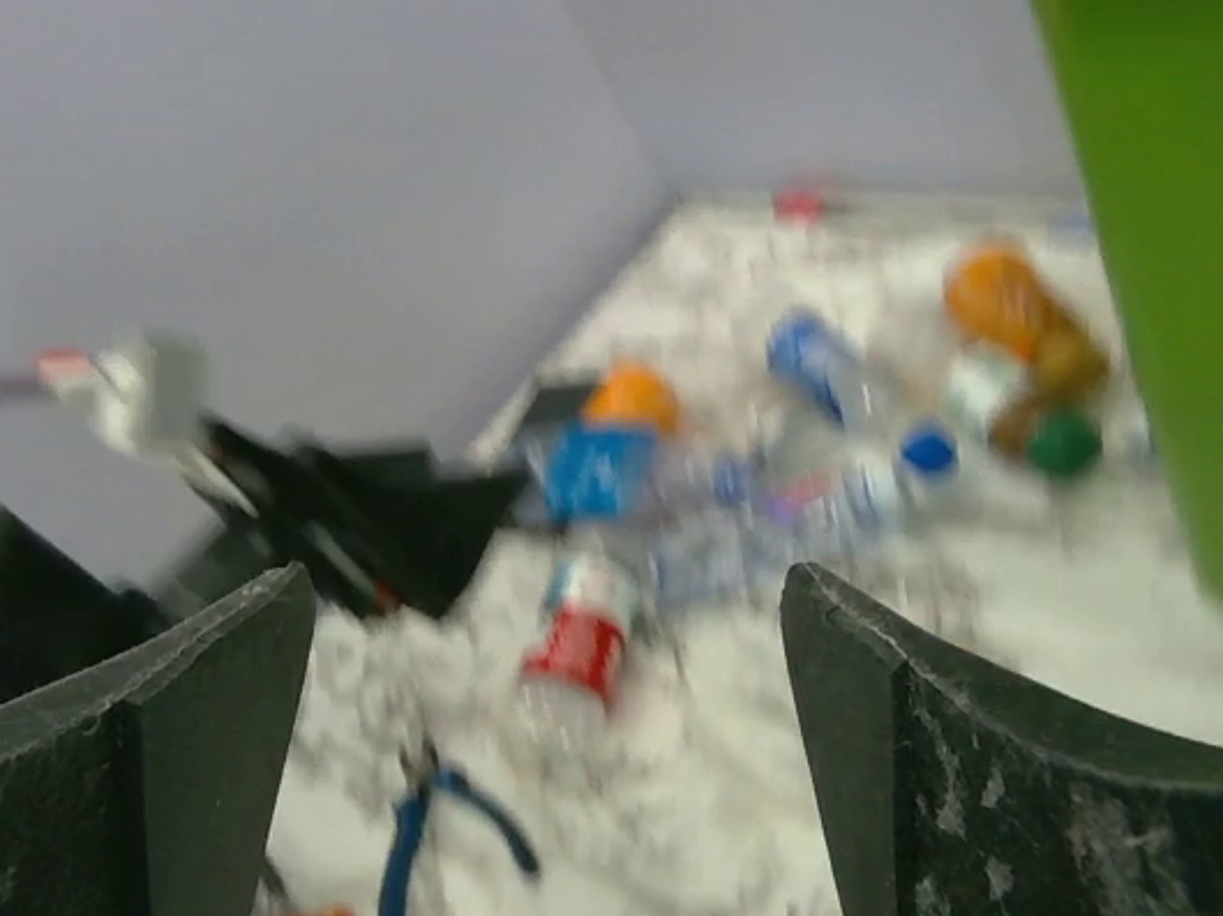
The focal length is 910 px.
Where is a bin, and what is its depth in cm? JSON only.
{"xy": [1175, 10], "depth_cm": 22.9}
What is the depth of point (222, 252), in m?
0.750
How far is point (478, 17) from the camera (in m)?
0.833
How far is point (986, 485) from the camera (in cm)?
55.8
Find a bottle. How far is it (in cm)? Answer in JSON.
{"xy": [1000, 303], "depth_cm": 56.8}
